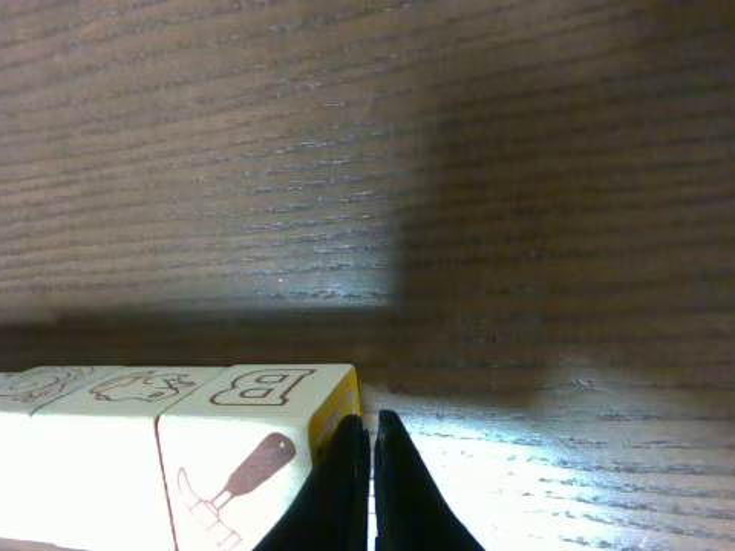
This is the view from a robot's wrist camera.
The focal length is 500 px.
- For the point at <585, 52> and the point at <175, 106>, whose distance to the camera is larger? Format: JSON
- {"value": "point at <175, 106>"}
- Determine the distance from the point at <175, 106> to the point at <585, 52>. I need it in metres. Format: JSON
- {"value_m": 0.084}
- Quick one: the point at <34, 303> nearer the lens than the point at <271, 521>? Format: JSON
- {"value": false}
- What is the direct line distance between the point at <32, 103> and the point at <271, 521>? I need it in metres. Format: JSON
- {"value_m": 0.112}
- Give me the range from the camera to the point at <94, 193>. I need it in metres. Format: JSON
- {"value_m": 0.118}
